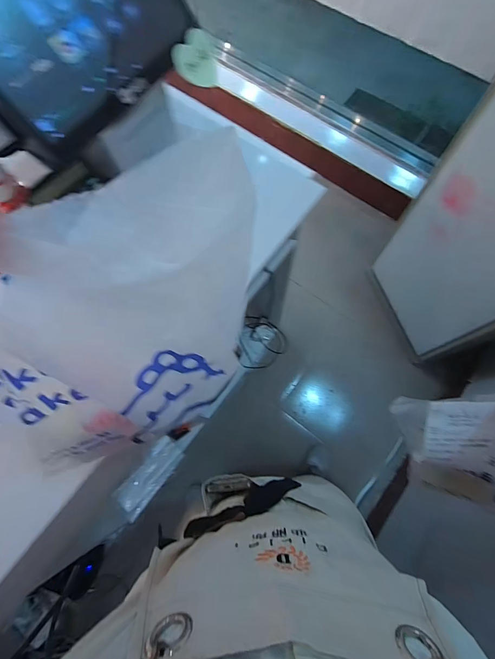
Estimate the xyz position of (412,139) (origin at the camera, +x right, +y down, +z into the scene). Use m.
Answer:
(0.794, -0.917, 1.625)

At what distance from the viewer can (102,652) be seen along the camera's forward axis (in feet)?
0.721

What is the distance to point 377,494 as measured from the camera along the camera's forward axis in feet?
4.150

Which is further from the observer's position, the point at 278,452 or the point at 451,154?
the point at 278,452

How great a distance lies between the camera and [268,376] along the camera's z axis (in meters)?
1.553

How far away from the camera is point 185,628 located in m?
0.223

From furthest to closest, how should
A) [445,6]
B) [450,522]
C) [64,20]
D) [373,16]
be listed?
[373,16] → [445,6] → [450,522] → [64,20]

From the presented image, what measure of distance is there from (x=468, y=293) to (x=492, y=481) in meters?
0.727

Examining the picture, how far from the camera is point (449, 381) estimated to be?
49.01 inches

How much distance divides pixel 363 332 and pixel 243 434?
0.711 meters

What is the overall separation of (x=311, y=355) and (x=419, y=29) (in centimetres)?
121.2

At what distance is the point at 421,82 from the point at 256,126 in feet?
2.788

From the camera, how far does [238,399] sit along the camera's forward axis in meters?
1.535

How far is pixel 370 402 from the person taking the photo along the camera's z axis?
139.3 cm

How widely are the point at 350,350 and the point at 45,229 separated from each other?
4.566 ft

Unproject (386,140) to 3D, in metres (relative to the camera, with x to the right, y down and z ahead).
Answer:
(0.665, -0.904, 1.616)

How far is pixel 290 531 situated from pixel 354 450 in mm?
1132

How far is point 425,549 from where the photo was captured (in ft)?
2.784

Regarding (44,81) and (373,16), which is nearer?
(44,81)

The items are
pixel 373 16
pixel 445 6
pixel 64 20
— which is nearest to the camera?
pixel 64 20

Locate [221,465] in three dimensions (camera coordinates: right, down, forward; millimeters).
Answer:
(-114, 601, 1495)

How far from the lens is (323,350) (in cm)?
150.4

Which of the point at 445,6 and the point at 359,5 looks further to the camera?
the point at 359,5
